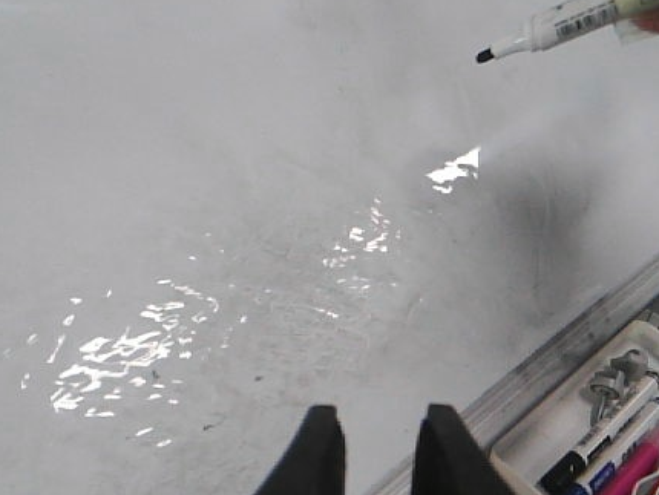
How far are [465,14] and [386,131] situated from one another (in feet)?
0.29

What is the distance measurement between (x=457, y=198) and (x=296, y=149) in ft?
0.29

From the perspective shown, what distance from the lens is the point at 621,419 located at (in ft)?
1.78

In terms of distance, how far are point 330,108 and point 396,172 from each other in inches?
1.67

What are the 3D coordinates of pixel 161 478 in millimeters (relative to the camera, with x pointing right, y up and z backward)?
(-57, -80, -268)

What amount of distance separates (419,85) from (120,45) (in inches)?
5.55

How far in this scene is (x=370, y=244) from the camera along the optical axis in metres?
0.33

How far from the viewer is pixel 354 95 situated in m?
0.34

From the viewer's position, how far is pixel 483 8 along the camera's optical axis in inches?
15.41

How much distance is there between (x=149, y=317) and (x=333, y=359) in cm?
7.7

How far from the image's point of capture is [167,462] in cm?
27.0

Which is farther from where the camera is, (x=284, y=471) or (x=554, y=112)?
(x=554, y=112)

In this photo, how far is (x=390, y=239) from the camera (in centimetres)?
33.6

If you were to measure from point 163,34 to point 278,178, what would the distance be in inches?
2.74

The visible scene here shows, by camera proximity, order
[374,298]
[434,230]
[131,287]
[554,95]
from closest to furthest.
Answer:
[131,287]
[374,298]
[434,230]
[554,95]

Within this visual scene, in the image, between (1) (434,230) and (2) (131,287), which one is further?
(1) (434,230)

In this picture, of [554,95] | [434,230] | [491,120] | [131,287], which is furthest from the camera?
[554,95]

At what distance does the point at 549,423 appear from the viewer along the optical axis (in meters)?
0.55

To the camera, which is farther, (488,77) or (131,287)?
(488,77)

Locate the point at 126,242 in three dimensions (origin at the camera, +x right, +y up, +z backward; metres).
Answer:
(-0.072, 0.002, -0.274)

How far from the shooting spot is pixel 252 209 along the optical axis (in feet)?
0.99

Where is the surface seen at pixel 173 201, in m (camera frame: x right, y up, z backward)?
(-0.058, 0.017, -0.286)

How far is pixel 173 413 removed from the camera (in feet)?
0.90
